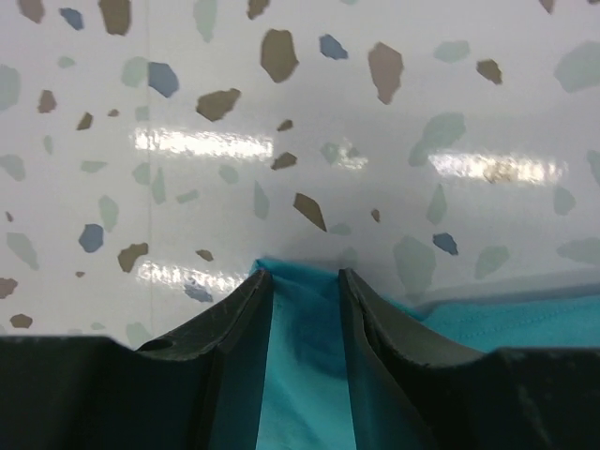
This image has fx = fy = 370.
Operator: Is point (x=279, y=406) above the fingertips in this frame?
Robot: No.
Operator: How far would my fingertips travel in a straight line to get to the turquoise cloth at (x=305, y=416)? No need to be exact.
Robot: I estimate 7 centimetres.
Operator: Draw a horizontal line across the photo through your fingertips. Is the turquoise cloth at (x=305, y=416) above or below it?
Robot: The turquoise cloth at (x=305, y=416) appears below the fingertips in the photo.
